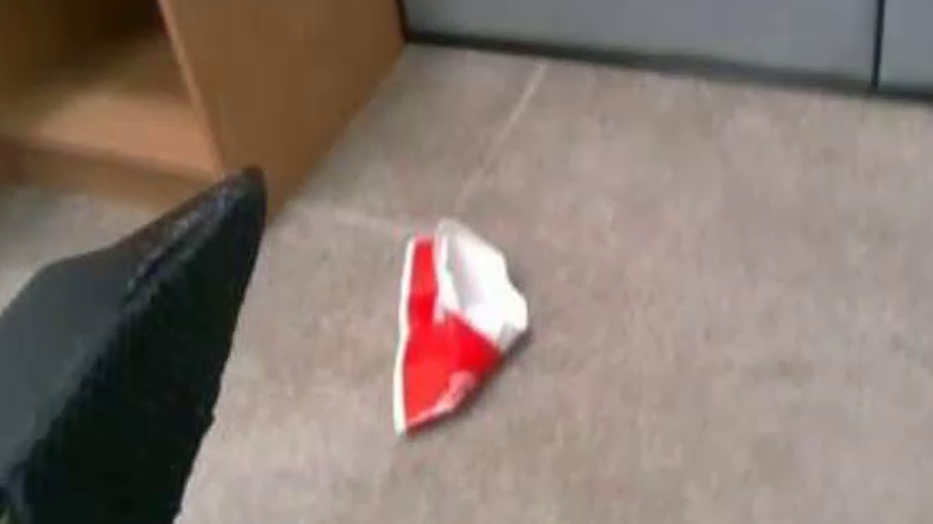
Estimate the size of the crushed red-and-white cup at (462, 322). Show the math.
True size ≈ 14.2 cm
Edge pixels: (456, 407), (470, 230)
Size in pixels = √((470 - 456)² + (407 - 230)²) = 178 px
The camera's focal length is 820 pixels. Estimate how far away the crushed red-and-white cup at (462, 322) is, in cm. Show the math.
Depth = focal length × true size / size in pixels = 820 × 14.2 / 178 = 65.4 cm
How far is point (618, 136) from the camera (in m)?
0.861
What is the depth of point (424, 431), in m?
0.637
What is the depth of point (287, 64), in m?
0.858
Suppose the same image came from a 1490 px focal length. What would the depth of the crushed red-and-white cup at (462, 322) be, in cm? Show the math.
Depth = focal length × true size / size in pixels = 1490 × 14.2 / 178 = 118.9 cm
